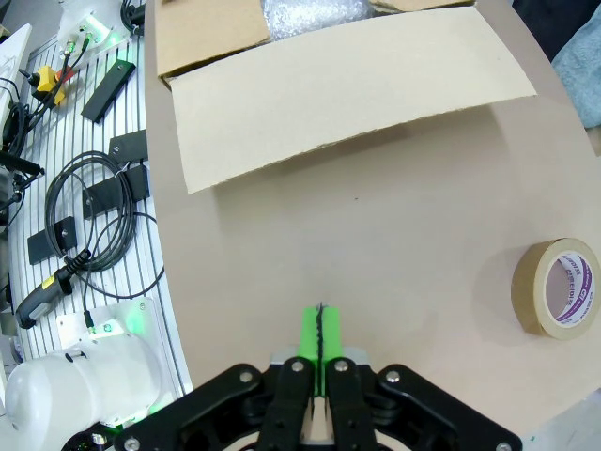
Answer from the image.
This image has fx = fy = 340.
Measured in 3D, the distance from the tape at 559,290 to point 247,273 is 38 cm.
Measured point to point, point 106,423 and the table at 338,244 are 43 cm apart.
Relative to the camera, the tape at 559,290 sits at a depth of 32 cm.
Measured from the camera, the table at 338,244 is 36 cm away.
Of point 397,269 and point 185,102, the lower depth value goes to point 185,102.
